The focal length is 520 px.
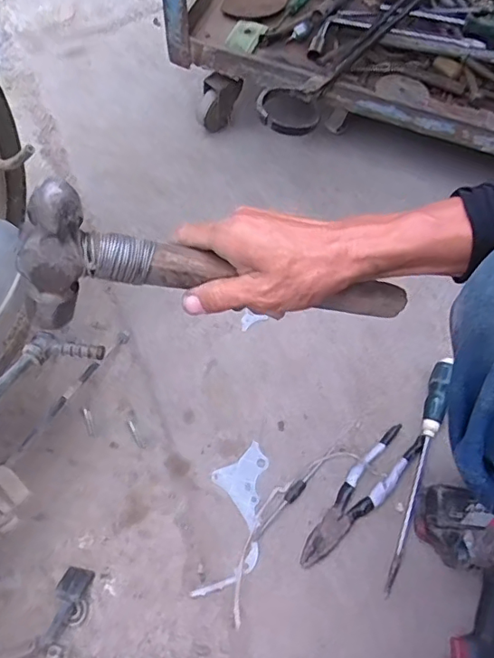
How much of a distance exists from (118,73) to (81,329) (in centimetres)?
48.3

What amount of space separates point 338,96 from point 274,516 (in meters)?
0.567

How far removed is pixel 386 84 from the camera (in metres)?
0.759

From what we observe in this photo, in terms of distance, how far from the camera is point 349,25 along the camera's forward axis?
806 millimetres

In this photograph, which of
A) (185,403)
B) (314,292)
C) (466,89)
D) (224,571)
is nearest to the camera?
(314,292)

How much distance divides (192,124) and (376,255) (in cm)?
59.0

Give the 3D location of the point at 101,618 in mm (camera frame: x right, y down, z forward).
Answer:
(-156, 311, 561)

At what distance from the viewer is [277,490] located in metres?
0.616

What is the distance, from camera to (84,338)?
70.4 cm

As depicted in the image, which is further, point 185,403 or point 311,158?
point 311,158

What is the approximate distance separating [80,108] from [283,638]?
2.681ft

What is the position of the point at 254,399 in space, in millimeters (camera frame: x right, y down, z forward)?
(10, 90, 665)

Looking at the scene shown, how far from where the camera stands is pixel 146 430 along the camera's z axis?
648 mm

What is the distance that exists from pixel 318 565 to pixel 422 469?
0.169m

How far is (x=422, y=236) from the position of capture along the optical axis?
0.369m

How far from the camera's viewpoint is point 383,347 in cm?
69.5

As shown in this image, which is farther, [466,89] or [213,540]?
[466,89]

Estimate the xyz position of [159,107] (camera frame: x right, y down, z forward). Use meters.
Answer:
(-0.147, -0.373, 0.879)

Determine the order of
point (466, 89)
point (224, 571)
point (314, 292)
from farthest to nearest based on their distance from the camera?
point (466, 89) > point (224, 571) > point (314, 292)

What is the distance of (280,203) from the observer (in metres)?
0.807

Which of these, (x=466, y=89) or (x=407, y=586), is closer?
(x=407, y=586)

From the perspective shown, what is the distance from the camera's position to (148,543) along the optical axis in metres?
0.592

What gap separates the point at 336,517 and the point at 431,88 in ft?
2.029
